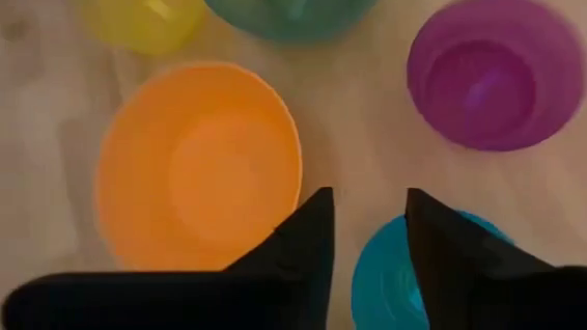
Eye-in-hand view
the innermost bowl at (480, 91) width	9.1 centimetres.
sensor-to-orange bowl at (199, 170) distance	32.2 centimetres.
